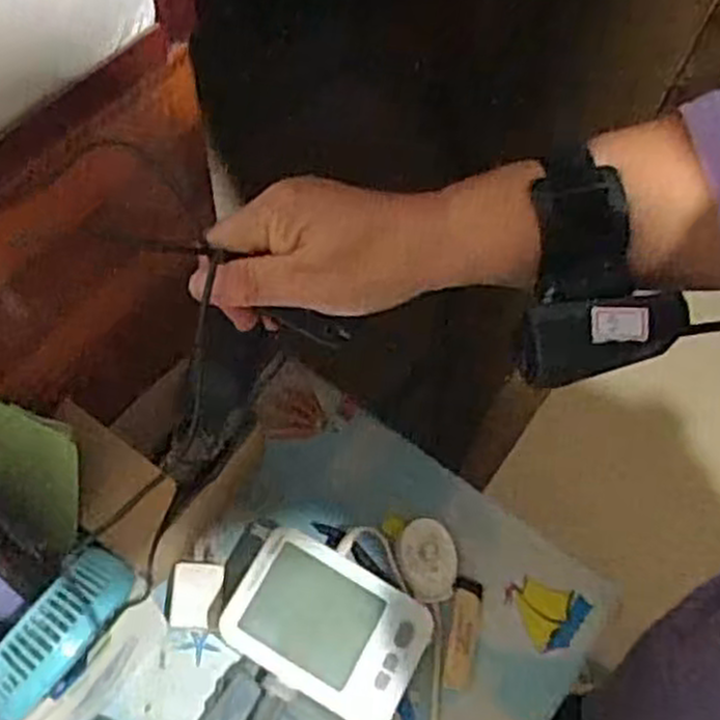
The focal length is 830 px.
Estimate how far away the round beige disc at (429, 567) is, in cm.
62.9
